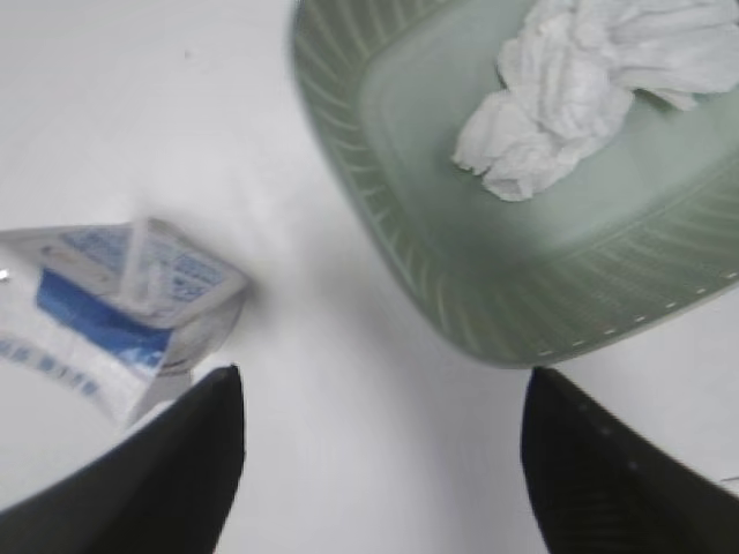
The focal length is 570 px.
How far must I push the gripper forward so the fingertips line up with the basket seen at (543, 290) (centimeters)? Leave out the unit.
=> 12.6
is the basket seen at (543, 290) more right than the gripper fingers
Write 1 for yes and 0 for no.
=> 1
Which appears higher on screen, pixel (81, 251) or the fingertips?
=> pixel (81, 251)
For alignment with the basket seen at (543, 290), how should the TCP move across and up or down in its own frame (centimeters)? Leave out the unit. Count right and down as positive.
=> [7.1, 2.7]
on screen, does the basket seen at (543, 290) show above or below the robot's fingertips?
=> above
